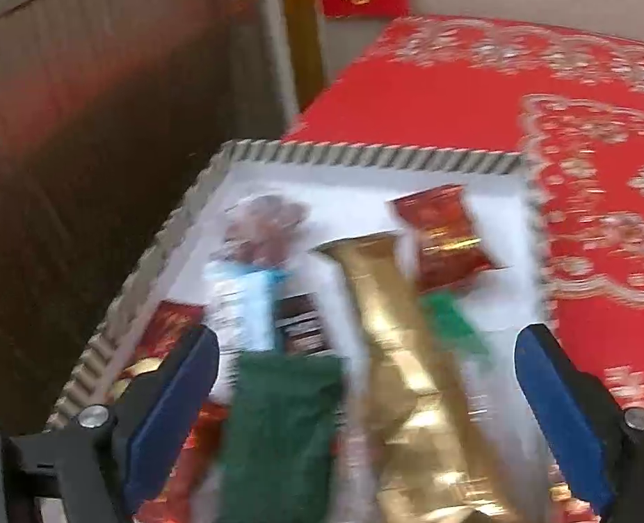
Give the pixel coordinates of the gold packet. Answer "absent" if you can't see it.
[426, 405]
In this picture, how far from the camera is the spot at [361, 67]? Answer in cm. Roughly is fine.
about 49 centimetres
